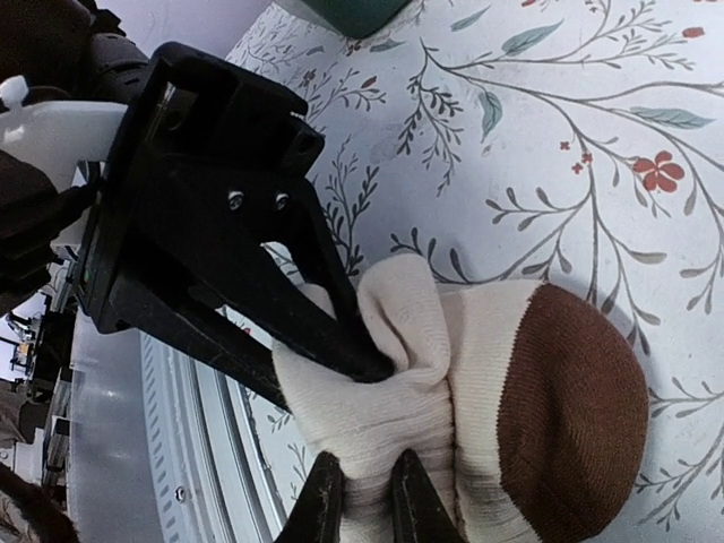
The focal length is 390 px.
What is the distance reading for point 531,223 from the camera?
113mm

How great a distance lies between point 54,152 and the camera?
0.256 ft

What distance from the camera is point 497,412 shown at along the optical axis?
8.0 centimetres

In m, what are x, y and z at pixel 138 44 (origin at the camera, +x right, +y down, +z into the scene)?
(-0.372, -0.370, 0.487)

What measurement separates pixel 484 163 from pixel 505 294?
5.9cm

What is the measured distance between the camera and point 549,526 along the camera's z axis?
0.07 metres

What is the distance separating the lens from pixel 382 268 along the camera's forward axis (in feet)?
0.35

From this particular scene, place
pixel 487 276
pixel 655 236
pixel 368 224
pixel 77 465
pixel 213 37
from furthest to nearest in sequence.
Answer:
pixel 213 37, pixel 77 465, pixel 368 224, pixel 487 276, pixel 655 236

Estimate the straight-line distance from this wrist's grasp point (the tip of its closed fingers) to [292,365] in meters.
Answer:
0.03

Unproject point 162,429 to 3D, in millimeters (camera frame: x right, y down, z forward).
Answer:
(-139, 111, 226)

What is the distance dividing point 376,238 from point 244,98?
7.7cm

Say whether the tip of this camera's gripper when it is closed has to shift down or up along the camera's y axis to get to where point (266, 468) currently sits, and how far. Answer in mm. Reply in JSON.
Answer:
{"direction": "down", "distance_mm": 36}

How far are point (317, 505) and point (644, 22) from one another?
0.19 metres

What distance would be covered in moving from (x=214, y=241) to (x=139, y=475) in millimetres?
264

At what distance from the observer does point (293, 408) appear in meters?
0.09

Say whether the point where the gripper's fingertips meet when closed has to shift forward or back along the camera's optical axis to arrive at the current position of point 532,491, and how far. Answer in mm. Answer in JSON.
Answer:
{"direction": "back", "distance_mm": 21}

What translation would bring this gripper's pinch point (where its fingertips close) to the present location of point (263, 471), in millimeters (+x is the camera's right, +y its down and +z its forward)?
(-46, 38, 59)

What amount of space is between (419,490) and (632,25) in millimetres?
173

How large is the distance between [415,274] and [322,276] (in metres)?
0.03

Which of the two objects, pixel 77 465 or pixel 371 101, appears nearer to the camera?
pixel 371 101

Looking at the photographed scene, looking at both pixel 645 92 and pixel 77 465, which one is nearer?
pixel 645 92

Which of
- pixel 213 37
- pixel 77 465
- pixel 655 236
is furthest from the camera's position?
pixel 213 37

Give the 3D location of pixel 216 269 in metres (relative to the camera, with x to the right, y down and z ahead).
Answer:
(-0.035, 0.000, 0.088)

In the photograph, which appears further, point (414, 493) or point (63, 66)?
point (63, 66)

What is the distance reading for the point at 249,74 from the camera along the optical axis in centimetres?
10.6

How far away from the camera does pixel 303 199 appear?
4.78 inches

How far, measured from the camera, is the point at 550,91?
12.3 centimetres
